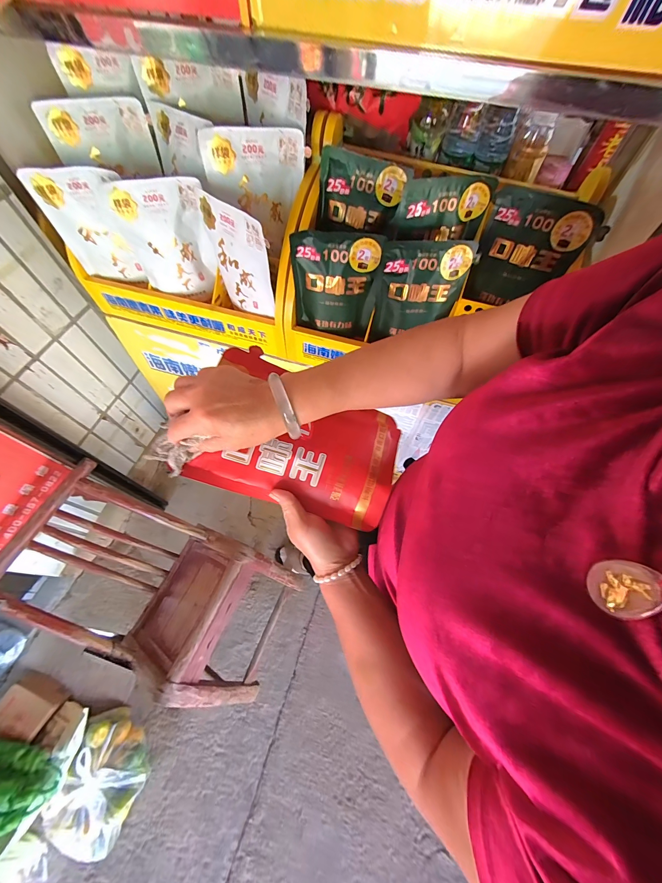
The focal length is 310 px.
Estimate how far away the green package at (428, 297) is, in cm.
55.2
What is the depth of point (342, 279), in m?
0.54
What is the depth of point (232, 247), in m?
0.55
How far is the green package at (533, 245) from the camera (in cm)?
52.6
